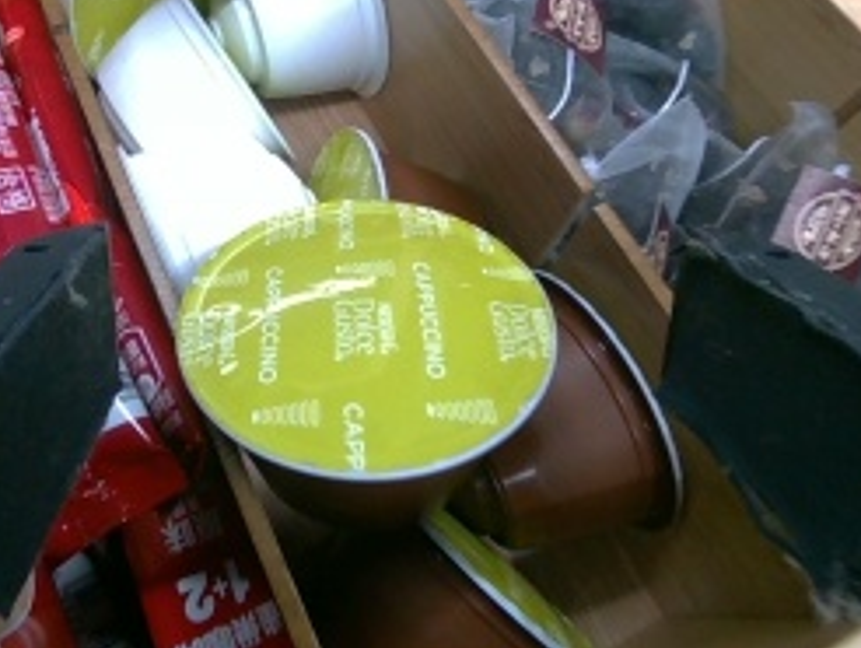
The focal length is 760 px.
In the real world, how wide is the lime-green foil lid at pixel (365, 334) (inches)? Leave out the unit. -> 2.0
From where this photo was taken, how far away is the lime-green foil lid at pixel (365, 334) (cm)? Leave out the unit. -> 10.4
